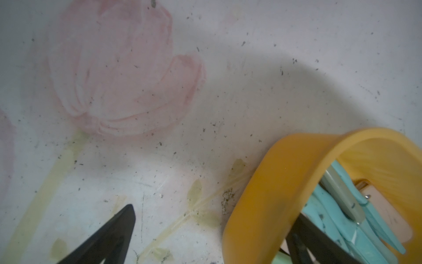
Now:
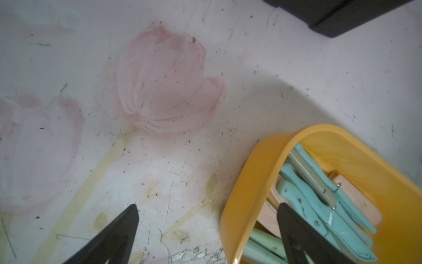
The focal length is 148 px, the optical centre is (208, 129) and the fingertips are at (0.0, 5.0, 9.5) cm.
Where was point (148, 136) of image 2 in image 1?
[105, 142]
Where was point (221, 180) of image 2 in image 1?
[206, 187]
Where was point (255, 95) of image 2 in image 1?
[245, 75]
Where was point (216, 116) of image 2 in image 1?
[194, 107]
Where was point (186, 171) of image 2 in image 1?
[161, 181]
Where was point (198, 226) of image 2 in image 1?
[182, 242]
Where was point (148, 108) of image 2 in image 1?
[99, 106]
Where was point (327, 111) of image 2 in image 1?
[343, 89]
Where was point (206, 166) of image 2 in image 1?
[185, 173]
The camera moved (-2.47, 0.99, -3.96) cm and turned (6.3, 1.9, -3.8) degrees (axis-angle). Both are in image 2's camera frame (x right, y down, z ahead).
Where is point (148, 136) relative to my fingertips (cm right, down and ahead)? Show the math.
Match in image 1: (105, 142)
Lens distortion: small
With the camera's turn undone = (105, 142) rotated by (-6.3, -1.9, 3.8) degrees = (95, 152)
Shift in x = 95 − 148 = -53 px
Pixels from centre = 95 − 208 = -113 px
Depth = (focal length × move right − pixels from centre × move ahead) ÷ shift = (148 × (-2.47) − (-113) × (-3.96)) ÷ (-53) = (-365.56 − 447.48) ÷ (-53) = -813.04 ÷ (-53) = 15.3 cm
Right of the camera = (x − centre x) × depth ÷ focal length = (148 − 208) × 15.3 ÷ 148 = -6.2 cm
Down from the camera = (y − centre y) × depth ÷ focal length = (136 − 129) × 15.3 ÷ 148 = 0.7 cm
From the fingertips = (right, down, depth) − fingertips = (-6.2, 0.7, 15.3) − (0.0, 5.0, 9.5) = (-6.2, -4.3, 5.8) cm
Between the fingers? no
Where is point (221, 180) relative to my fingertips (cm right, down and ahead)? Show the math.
Match in image 1: (206, 187)
Lens distortion: small
With the camera's turn undone = (206, 187) rotated by (-6.3, -1.9, 3.8) degrees = (196, 206)
Shift in y = 206 − 180 = 26 px
Pixels from centre = 206 − 129 = 77 px
Depth = (focal length × move down − pixels from centre × move ahead) ÷ shift = (148 × 0.99 − 77 × (-3.96)) ÷ 26 = (146.52 − (-304.92)) ÷ 26 = 451.44 ÷ 26 = 17.4 cm
Right of the camera ≈ 1.5 cm
Down from the camera ≈ 5.6 cm
From the fingertips = (right, down, depth) − fingertips = (1.5, 5.6, 17.4) − (0.0, 5.0, 9.5) = (1.5, 0.6, 7.9) cm
Between the fingers? no
